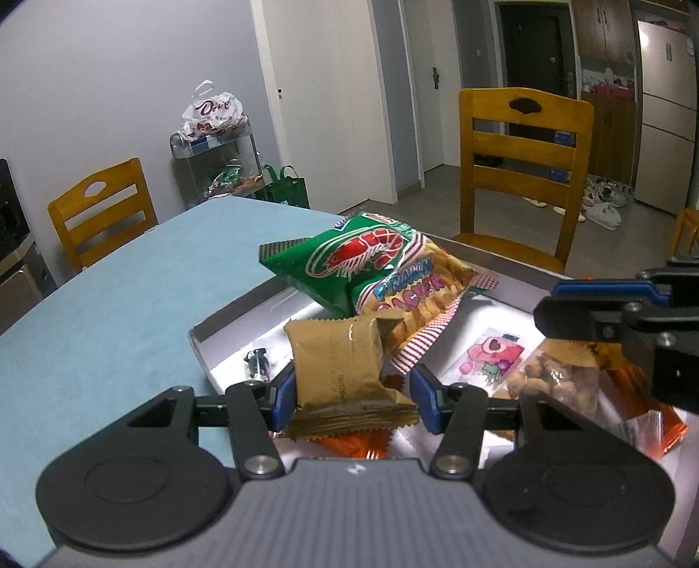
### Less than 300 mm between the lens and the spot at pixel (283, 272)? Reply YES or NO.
YES

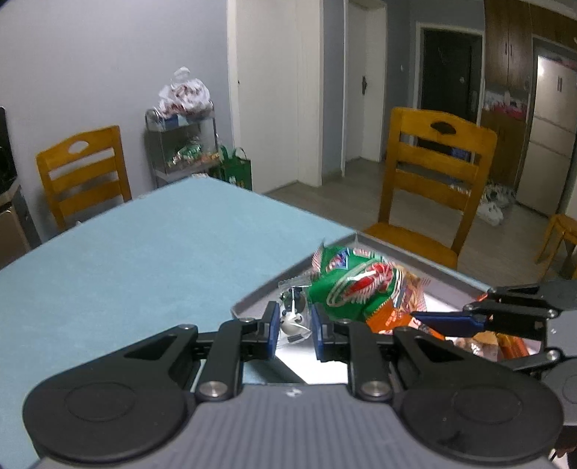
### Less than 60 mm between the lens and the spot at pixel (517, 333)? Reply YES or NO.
NO

